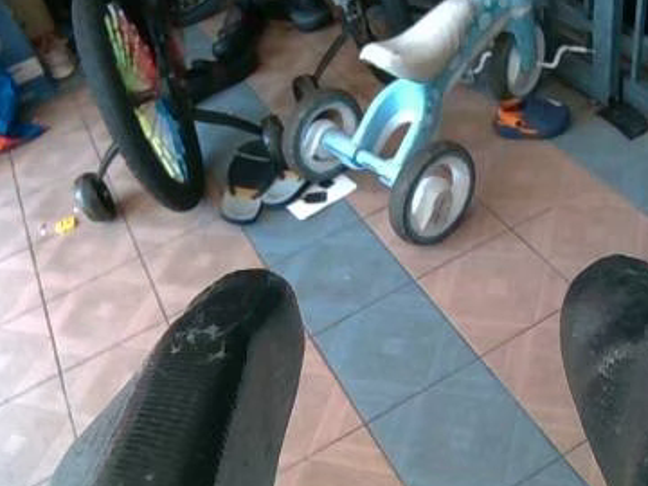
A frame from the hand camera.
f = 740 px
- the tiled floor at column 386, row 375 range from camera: 1.08 meters
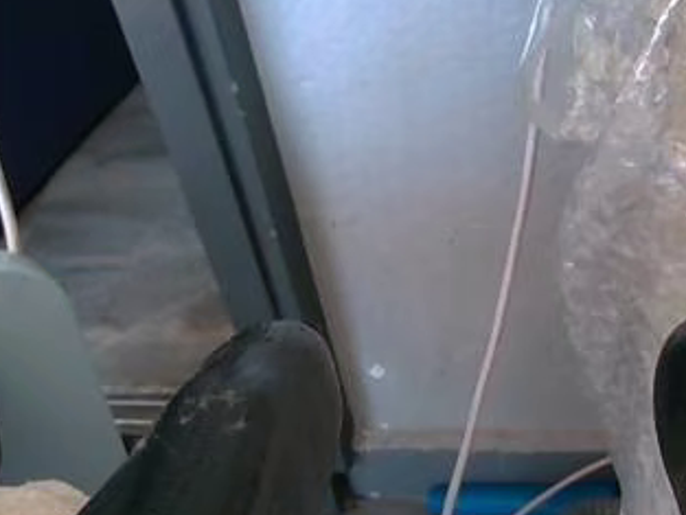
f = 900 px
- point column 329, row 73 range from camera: 0.83 meters
